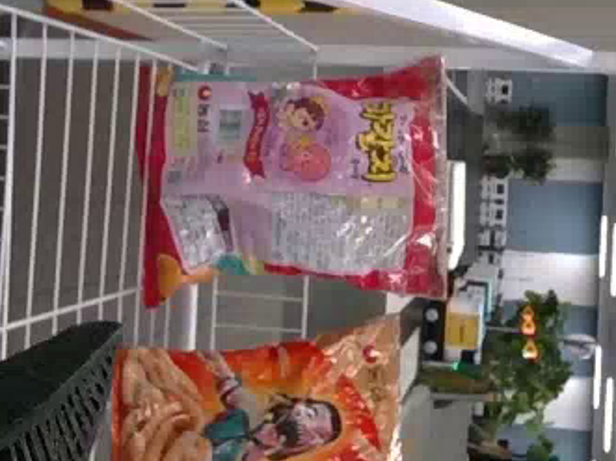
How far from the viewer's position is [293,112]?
51.7cm

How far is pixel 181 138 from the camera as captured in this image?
20.71 inches

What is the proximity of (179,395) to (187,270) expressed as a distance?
0.284 feet

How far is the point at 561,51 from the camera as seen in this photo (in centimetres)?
48.6

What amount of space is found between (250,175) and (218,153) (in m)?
0.03

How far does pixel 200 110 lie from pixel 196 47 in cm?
9.4

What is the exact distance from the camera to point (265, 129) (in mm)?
517

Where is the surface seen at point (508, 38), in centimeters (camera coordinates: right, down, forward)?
(12.7, -12.2, 44.5)

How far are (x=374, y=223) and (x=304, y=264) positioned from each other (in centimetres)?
5.8

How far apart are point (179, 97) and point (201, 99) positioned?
0.053ft

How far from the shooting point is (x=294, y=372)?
555mm

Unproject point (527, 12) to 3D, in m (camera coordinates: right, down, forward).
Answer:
(0.489, -0.489, 1.554)

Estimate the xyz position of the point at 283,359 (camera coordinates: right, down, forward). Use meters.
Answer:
(-0.016, 0.095, 0.563)

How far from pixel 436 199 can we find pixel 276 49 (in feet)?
0.58

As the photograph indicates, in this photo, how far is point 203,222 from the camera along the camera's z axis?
1.733ft

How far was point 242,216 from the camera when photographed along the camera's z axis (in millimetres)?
528

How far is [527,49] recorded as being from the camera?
45.9 cm

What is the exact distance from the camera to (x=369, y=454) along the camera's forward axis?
563mm
